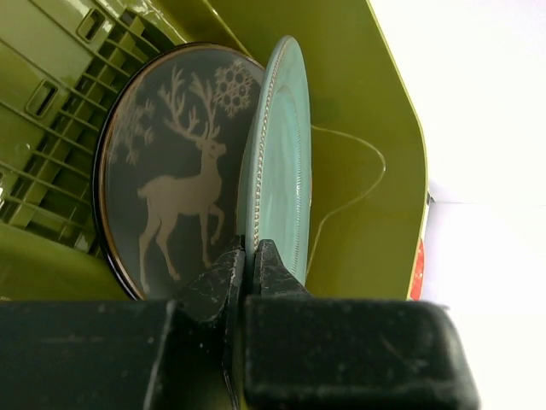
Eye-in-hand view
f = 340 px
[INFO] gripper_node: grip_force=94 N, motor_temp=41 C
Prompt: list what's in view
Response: two plates, a green bin, black gripper fingers

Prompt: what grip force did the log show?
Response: 94 N

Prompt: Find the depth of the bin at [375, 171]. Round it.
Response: I'd say 34 centimeters.

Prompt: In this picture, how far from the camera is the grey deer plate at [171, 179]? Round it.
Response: It's 21 centimeters away.

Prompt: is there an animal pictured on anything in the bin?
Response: Yes, there's a deer on one of the items.

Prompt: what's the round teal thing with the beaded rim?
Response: a plate

